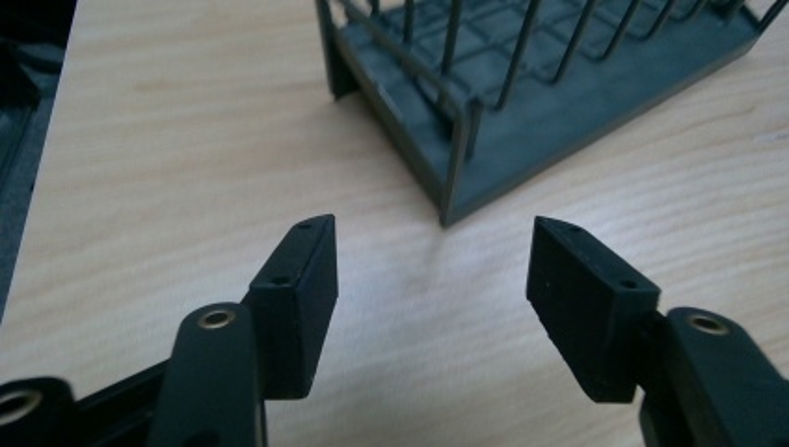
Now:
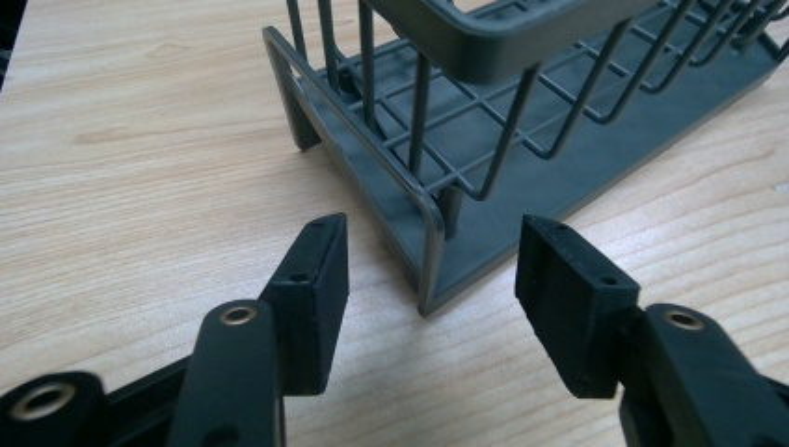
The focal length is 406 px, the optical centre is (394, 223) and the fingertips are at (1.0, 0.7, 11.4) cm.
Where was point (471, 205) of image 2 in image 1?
[487, 132]
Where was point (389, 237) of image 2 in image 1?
[417, 159]
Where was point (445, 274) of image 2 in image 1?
[465, 189]
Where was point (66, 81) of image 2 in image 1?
[123, 40]
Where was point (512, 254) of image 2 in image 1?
[524, 179]
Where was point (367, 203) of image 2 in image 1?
[395, 137]
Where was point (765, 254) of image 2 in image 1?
[743, 188]
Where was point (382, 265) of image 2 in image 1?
[407, 189]
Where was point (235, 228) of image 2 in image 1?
[276, 159]
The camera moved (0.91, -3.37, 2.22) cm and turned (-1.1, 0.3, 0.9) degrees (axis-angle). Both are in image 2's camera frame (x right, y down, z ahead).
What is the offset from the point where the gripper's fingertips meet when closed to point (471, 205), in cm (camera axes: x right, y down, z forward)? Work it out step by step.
Same point in image 1: (487, 132)
Lens distortion: small
With the camera's turn undone = (487, 132) rotated by (1.1, -0.3, -0.9) degrees = (484, 122)
Disparity in y = 122 − 205 = -83 px
Pixels from centre = 122 − 223 = -101 px
Depth = (focal length × move down − pixels from centre × move ahead) ÷ disparity = (406 × (-3.37) − (-101) × 2.22) ÷ (-83) = (-1368.22 − (-224.22)) ÷ (-83) = -1144 ÷ (-83) = 13.8 cm
Right of the camera = (x − centre x) × depth ÷ focal length = (471 − 394) × 13.8 ÷ 406 = 2.6 cm
Down from the camera = (y − centre y) × depth ÷ focal length = (205 − 223) × 13.8 ÷ 406 = -0.6 cm
From the fingertips = (right, down, depth) − fingertips = (2.6, -0.6, 13.8) − (1.0, 0.7, 11.4) = (1.6, -1.3, 2.4) cm
Would the fingertips close on that exact spot? no
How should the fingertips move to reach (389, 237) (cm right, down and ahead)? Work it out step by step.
Same point in image 1: (417, 159)
Lens distortion: small
With the camera's turn undone = (417, 159) rotated by (1.1, -0.3, -0.9) degrees = (414, 151)
Disparity in y = 151 − 237 = -86 px
Pixels from centre = 151 − 223 = -72 px
Depth = (focal length × move down − pixels from centre × move ahead) ÷ disparity = (406 × (-3.37) − (-72) × 2.22) ÷ (-86) = (-1368.22 − (-159.84)) ÷ (-86) = -1208.38 ÷ (-86) = 14.1 cm
Right of the camera = (x − centre x) × depth ÷ focal length = (389 − 394) × 14.1 ÷ 406 = -0.2 cm
Down from the camera = (y − centre y) × depth ÷ focal length = (237 − 223) × 14.1 ÷ 406 = 0.5 cm
From the fingertips = (right, down, depth) − fingertips = (-0.2, 0.5, 14.1) − (1.0, 0.7, 11.4) = (-1.2, -0.2, 2.7) cm
Would the fingertips close on that exact spot? no
